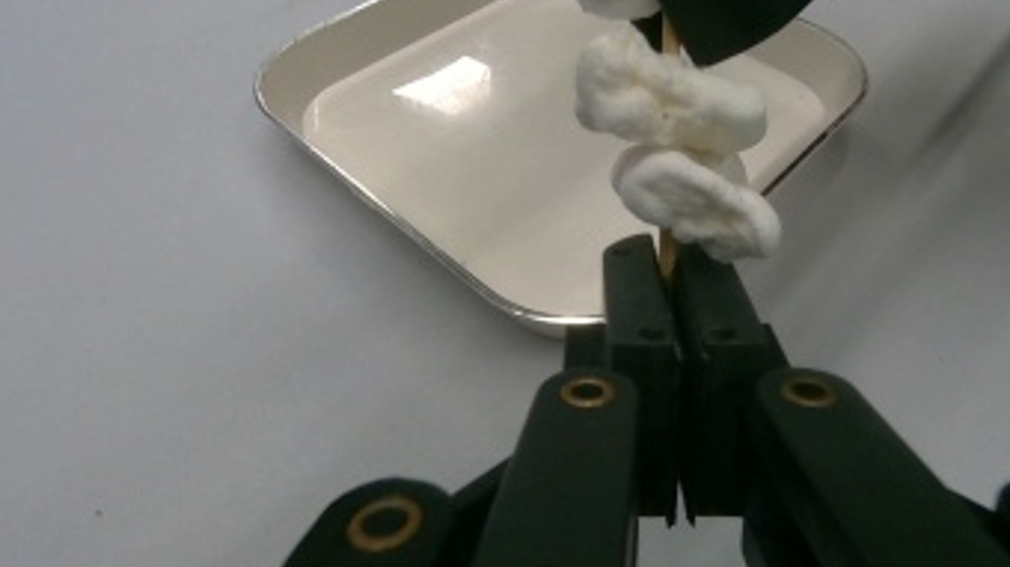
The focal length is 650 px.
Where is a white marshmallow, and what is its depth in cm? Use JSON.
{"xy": [717, 215], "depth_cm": 8.9}
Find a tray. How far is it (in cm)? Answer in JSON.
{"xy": [417, 90], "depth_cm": 21.8}
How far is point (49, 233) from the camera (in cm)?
17.7
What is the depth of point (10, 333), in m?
0.156
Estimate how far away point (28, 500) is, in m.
0.132
